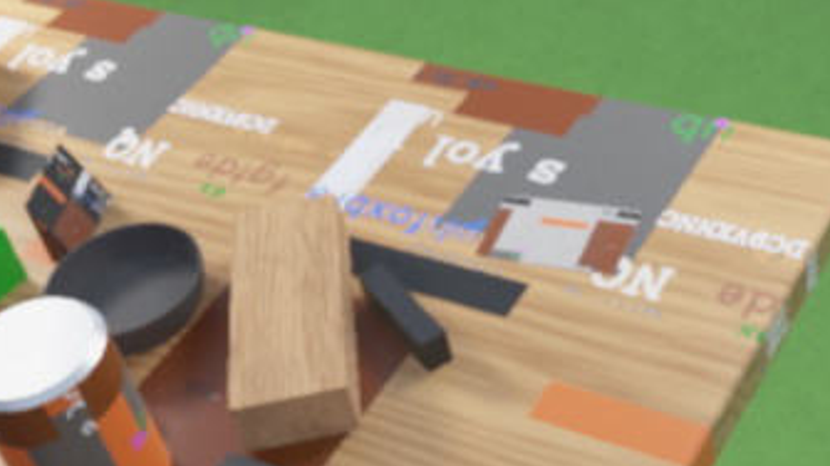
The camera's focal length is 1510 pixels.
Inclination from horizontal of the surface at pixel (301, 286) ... 0°
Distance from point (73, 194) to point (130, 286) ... 8.9 cm
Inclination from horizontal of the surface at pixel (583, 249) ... 0°
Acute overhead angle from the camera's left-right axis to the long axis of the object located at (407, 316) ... 59°
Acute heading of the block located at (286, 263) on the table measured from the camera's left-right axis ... 86°
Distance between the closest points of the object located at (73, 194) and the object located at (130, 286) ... 2.6 cm
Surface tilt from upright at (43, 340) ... 90°
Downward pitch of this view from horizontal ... 40°
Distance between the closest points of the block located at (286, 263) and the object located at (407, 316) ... 0.8 cm
